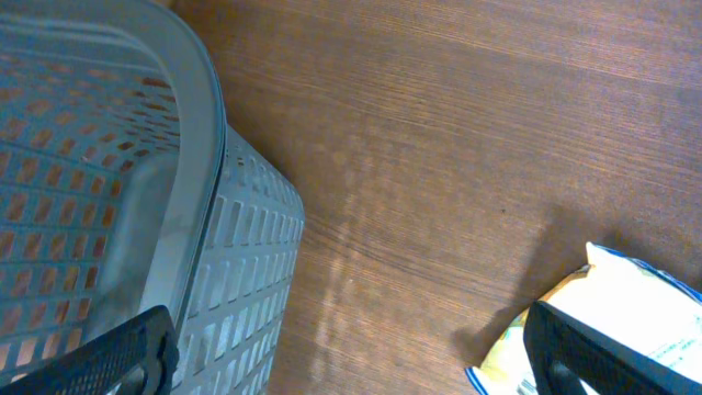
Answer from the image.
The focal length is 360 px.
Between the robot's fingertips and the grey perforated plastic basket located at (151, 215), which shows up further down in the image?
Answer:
The robot's fingertips.
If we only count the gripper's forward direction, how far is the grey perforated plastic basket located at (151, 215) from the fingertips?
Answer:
About 30.9 centimetres.
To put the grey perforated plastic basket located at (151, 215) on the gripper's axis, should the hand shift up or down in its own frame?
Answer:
Down.
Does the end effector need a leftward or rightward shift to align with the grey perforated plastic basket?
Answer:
Left.
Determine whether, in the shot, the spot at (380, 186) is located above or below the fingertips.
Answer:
Above.
